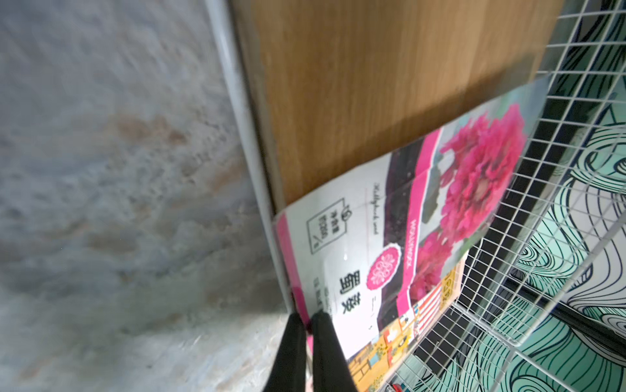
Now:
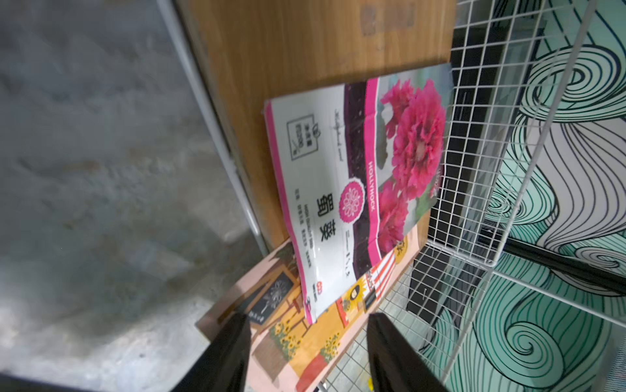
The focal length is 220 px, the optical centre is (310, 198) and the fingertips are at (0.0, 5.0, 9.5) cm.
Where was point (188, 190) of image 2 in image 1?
[249, 312]
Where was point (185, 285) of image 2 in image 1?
[230, 385]
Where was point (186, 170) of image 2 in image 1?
[251, 297]
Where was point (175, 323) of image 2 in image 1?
out of view
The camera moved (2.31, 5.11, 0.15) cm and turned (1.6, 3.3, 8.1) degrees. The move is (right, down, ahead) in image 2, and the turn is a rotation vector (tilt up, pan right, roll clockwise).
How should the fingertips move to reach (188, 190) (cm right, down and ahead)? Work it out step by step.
In image 1: (249, 312)
Lens distortion: small
Corrected for the turn = (249, 312) rotated by (-1.6, -3.3, -8.1) degrees = (252, 330)
Parallax in y = 330 - 190 = 140 px
Pixels from centre = 330 - 198 = 132 px
Depth = (focal length * move down - pixels from centre * move ahead) / parallax = (220 * 5.11 - 132 * 0.15) / 140 = (1124.2 - 19.8) / 140 = 1104.4 / 140 = 7.9 cm
Right of the camera = (x - centre x) * depth / focal length = (188 - 310) * 7.9 / 220 = -4.4 cm
Down from the camera = (y - centre y) * depth / focal length = (190 - 198) * 7.9 / 220 = -0.3 cm
Offset = (right, down, depth) - fingertips = (-4.4, -0.3, 7.9) - (0.0, 5.0, 9.5) = (-4.4, -5.3, -1.6) cm
Would the fingertips close on that exact spot? no
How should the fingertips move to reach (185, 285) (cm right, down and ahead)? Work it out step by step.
In image 1: (230, 385)
Lens distortion: small
Corrected for the turn = (230, 385) rotated by (-1.6, -3.3, -8.1) degrees = (242, 411)
Parallax in y = 411 - 285 = 126 px
Pixels from centre = 411 - 198 = 213 px
Depth = (focal length * move down - pixels from centre * move ahead) / parallax = (220 * 5.11 - 213 * 0.15) / 126 = (1124.2 - 31.95) / 126 = 1092.25 / 126 = 8.7 cm
Right of the camera: about -4.9 cm
Down from the camera: about 3.2 cm
Offset = (right, down, depth) - fingertips = (-4.9, 3.2, 8.7) - (0.0, 5.0, 9.5) = (-4.9, -1.8, -0.8) cm
Would the fingertips close on that exact spot? no
